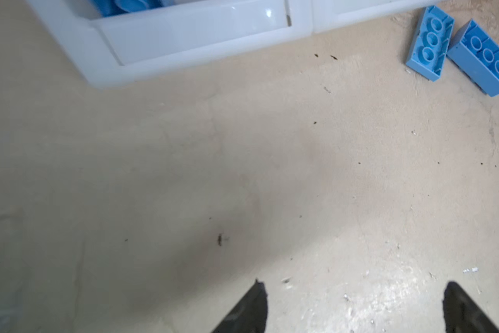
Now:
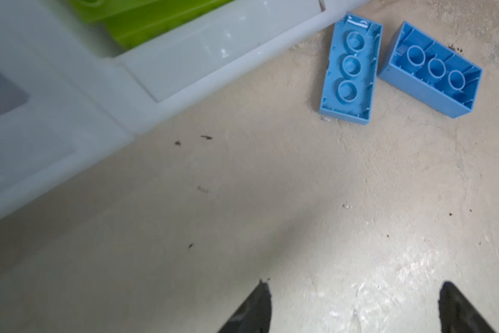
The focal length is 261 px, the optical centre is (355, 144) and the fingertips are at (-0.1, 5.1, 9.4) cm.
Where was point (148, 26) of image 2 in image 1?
out of view
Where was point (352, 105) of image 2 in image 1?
[429, 65]
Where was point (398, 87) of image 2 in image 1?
[457, 63]
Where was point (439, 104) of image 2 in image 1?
[485, 82]
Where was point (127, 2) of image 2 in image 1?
out of view
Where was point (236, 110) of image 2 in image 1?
[353, 46]
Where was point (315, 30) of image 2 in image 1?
[421, 5]
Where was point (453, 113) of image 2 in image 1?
[493, 91]
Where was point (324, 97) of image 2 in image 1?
[414, 52]
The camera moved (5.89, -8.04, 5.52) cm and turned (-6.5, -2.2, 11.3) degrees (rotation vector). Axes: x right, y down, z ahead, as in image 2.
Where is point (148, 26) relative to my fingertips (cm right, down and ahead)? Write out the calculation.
Match in image 1: out of view, so can't triangulate
Estimated depth ≈ 11.2 cm
Right of the camera ≈ -8.9 cm
Down from the camera ≈ -4.7 cm
From the fingertips = (right, down, depth) − fingertips = (-8.9, -4.7, 11.2) − (-0.1, 5.1, 9.4) = (-8.8, -9.8, 1.8) cm
Between the fingers? no
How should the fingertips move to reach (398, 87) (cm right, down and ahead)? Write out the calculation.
Match in image 1: (457, 63)
Lens distortion: small
With the camera's turn undone = (457, 63) rotated by (6.5, 2.2, -11.3) degrees = (452, 7)
Disparity in y = 7 − 87 = -80 px
Pixels from centre = 7 − 144 = -137 px
Depth = (focal length × move down − pixels from centre × move ahead) ÷ disparity = (261 × (-8.04) − (-137) × 5.52) ÷ (-80) = (-2098.44 − (-756.24)) ÷ (-80) = -1342.2 ÷ (-80) = 16.8 cm
Right of the camera ≈ 2.8 cm
Down from the camera ≈ -3.5 cm
From the fingertips = (right, down, depth) − fingertips = (2.8, -3.5, 16.8) − (-0.1, 5.1, 9.4) = (2.9, -8.6, 7.4) cm
Between the fingers? no
